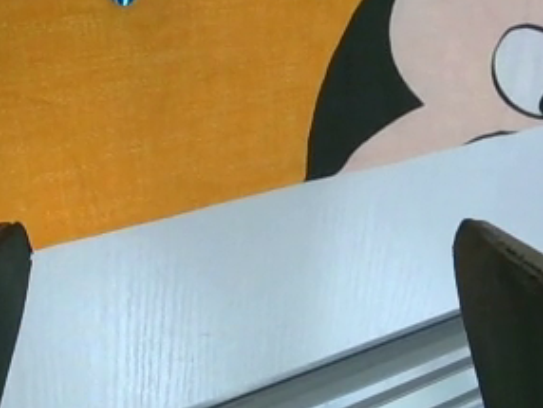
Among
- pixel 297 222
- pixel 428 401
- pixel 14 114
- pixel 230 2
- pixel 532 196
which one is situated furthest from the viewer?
pixel 428 401

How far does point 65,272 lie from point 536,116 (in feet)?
0.768

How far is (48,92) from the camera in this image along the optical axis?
0.224 metres

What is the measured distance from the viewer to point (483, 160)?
359 mm

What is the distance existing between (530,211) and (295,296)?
14.9 centimetres

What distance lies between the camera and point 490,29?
0.315 meters

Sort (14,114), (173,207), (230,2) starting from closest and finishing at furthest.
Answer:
(14,114) < (230,2) < (173,207)

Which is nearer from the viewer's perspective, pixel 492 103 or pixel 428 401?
pixel 492 103

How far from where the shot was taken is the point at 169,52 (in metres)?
0.240

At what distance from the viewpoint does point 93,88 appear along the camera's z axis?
232mm

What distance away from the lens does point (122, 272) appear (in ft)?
0.903

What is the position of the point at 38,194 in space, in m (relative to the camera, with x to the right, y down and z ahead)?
(-0.076, -0.003, 0.239)

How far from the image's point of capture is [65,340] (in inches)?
10.89

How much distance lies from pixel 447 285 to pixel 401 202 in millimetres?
74

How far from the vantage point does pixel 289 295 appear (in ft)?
1.087

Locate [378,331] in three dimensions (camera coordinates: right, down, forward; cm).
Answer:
(5.3, 6.3, 38.1)

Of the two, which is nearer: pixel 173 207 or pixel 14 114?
pixel 14 114

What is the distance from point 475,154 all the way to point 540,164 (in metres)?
0.054

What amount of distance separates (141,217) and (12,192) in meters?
0.049

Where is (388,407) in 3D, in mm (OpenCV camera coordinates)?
(63, 111, 420)

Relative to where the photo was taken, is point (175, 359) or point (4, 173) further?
point (175, 359)

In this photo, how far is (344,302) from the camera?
13.94 inches

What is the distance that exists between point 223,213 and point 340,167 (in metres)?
0.054
